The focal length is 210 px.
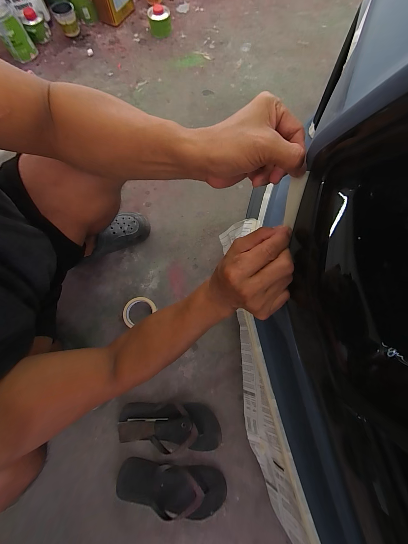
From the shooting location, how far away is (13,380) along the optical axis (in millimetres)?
229

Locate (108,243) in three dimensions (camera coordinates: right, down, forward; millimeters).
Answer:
(-297, -88, 653)

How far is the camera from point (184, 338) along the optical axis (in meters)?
0.307

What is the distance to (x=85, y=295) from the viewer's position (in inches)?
26.46

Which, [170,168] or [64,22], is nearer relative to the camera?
[170,168]

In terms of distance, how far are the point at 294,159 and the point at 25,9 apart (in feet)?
4.890

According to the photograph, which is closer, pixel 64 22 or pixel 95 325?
pixel 95 325

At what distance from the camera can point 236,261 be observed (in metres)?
0.228

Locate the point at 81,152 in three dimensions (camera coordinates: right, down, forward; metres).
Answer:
(-0.152, -0.148, 0.261)

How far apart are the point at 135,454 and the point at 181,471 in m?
0.134

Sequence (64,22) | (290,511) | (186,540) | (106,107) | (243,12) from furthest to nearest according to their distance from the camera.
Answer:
(243,12) → (64,22) → (186,540) → (290,511) → (106,107)

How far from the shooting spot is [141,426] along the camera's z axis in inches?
22.08

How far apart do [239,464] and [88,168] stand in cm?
74.0

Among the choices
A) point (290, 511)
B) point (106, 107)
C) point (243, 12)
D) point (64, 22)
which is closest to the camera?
point (106, 107)

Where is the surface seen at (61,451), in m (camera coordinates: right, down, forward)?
(-0.400, 0.503, 0.590)

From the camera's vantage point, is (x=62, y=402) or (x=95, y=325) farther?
(x=95, y=325)

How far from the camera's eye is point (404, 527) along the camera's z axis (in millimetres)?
257

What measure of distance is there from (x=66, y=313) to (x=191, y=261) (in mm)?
420

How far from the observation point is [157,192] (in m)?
0.765

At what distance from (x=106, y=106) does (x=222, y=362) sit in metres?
0.619

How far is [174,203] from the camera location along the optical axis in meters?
0.754

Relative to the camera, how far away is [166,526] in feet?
1.976

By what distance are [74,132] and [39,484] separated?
85.0cm
